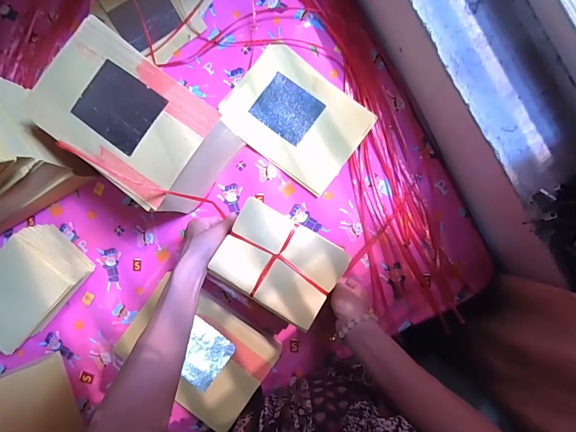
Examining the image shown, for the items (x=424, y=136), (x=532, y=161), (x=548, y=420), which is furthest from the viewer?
(x=424, y=136)

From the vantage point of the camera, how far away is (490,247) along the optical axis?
559 mm

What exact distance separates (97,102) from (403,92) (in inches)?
18.45

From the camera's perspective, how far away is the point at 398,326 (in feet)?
1.840

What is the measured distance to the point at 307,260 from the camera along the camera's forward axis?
1.514 ft

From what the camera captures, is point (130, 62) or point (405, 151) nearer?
point (130, 62)

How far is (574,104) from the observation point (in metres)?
0.413

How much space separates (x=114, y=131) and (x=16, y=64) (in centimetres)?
34.9

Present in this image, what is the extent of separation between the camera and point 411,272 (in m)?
0.560

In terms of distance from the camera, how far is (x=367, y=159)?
0.575 metres

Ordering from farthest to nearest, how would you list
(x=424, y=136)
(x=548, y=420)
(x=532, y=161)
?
(x=424, y=136) → (x=532, y=161) → (x=548, y=420)

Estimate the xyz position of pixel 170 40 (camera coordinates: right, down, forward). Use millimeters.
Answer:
(-209, -313, 600)

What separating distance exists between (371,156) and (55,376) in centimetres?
65.1

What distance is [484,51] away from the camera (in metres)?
0.441

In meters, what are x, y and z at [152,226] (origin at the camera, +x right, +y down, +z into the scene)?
(-0.241, 0.019, 0.601)

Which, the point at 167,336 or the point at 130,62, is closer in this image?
the point at 167,336

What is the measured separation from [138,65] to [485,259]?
0.601m

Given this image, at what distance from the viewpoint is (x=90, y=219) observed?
616 mm

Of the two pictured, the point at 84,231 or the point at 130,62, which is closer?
the point at 130,62

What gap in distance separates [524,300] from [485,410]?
0.419 meters

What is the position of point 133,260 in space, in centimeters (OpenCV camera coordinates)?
(-27.7, 7.9, 60.3)

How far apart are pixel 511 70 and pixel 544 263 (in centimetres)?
25.8

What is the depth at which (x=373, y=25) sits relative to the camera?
577mm
